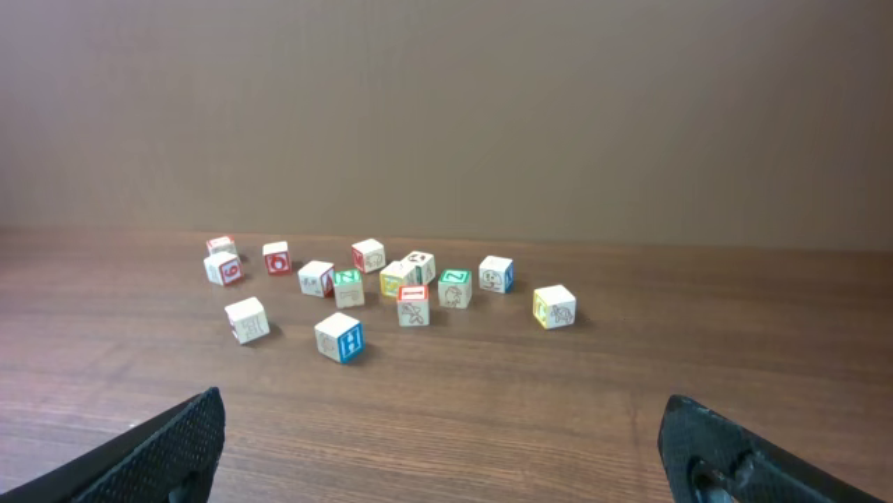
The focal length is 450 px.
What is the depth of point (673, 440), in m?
0.09
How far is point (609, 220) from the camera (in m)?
0.60
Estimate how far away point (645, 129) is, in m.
0.54
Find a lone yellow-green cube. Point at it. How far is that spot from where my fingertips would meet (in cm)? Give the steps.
Where the fingertips would meet: pixel (441, 416), depth ≈ 9.5 cm
Lone yellow-green cube: pixel (554, 306), depth ≈ 43.2 cm
Forward = object depth - fingertip depth = 43.2 - 9.5 = 33.7 cm
Right of the fingertips ≈ 10.7 cm
Down from the fingertips ≈ 1.9 cm
Straight-line distance = √(forward² + right² + down²) = √(33.7² + 10.7² + 1.9²) = 35.4 cm
